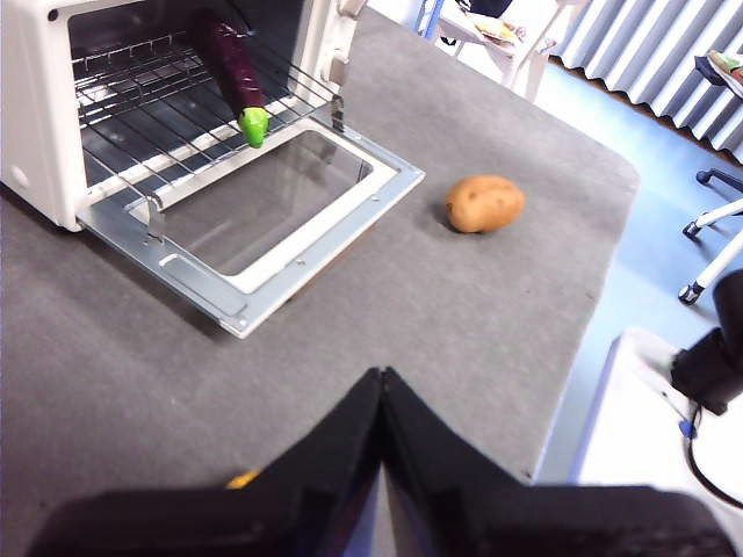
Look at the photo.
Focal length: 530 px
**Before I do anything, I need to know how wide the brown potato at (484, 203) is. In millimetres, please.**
It's about 62 millimetres across.

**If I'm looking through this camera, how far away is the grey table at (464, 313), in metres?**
Approximately 0.510 metres.

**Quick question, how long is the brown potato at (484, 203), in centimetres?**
My estimate is 8.8 centimetres.

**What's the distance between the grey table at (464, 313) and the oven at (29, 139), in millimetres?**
Just about 374 millimetres.

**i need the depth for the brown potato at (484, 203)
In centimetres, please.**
It's about 55.8 centimetres away.

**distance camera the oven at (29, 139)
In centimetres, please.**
It's 34.9 centimetres away.

